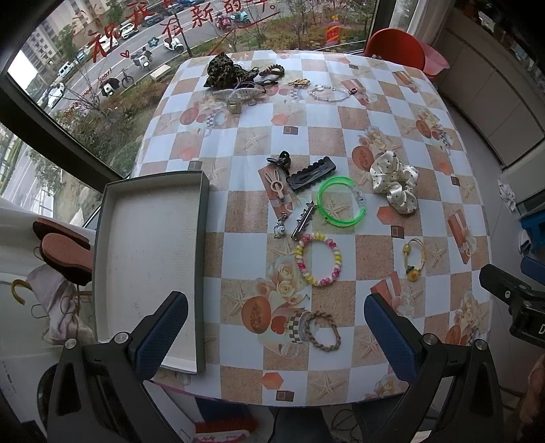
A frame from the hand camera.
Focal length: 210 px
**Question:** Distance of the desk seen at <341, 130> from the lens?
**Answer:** About 13.4 inches from the camera.

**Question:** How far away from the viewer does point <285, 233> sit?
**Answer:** The depth is 11.8 inches.

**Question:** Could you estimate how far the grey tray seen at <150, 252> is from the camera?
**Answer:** The camera is 11.6 inches from the grey tray seen at <150, 252>.

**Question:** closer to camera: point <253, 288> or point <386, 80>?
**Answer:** Pretty sure it's point <253, 288>.

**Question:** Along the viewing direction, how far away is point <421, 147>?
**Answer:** It's roughly 12.8 inches from the lens.

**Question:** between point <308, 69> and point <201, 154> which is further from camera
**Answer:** Point <308, 69> is further away.

